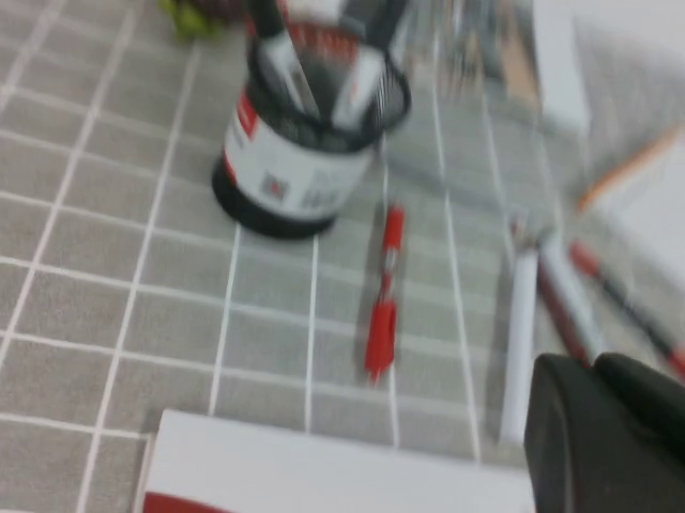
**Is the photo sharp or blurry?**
It is blurry, especially toward the top and right.

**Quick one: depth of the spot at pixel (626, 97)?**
around 637 millimeters

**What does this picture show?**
A grey surface with a grid of pale lines holds a black and white cup with pens in it, several loose pens, and some white flat items, with a dark gripper part at the lower right.

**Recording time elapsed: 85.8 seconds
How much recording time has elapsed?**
The elapsed recording time is 85.8 seconds.

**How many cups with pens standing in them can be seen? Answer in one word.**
One

